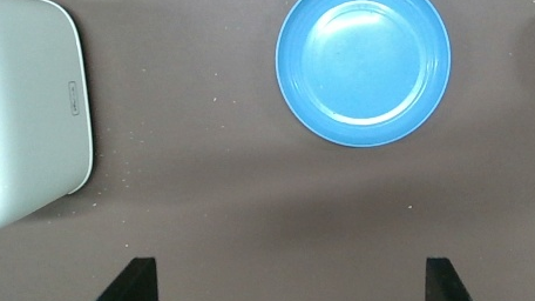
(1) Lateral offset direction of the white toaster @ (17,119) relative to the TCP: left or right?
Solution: Looks like left.
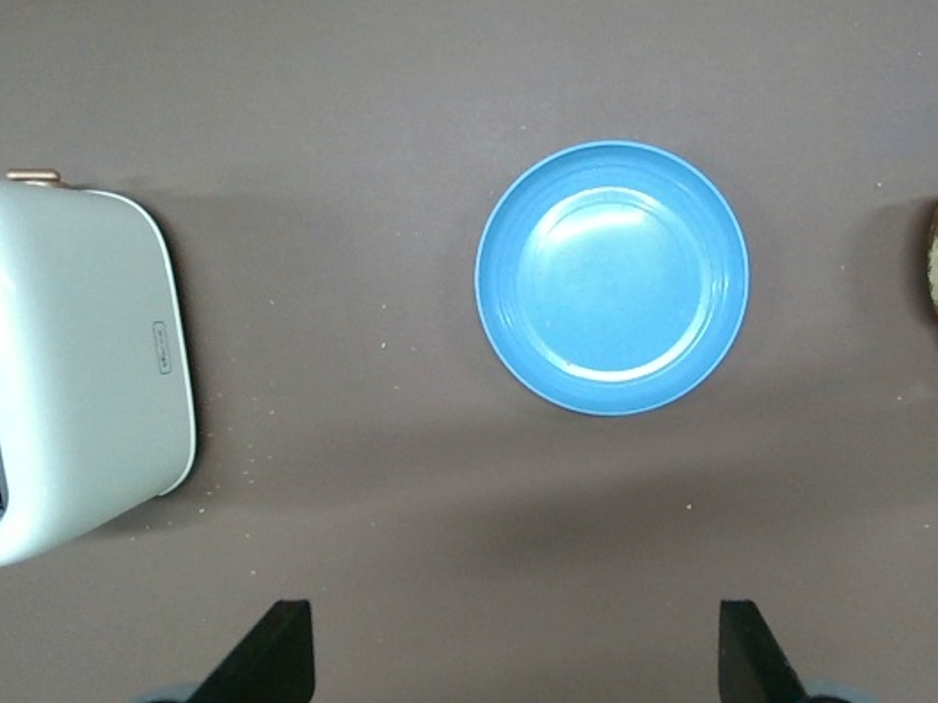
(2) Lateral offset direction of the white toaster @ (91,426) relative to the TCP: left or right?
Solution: Looks like left.
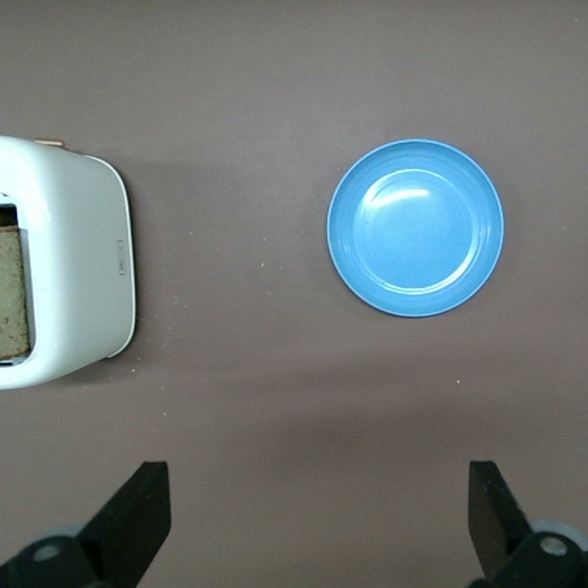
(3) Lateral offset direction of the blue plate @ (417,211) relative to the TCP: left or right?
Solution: Looks like right.
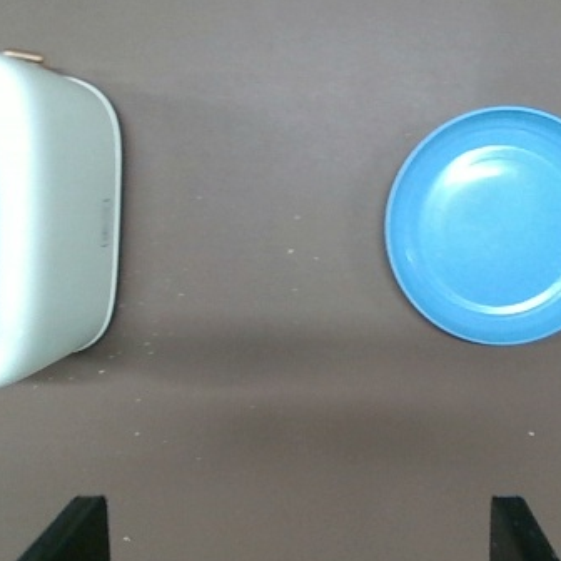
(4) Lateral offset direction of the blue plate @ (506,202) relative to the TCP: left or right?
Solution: Looks like right.
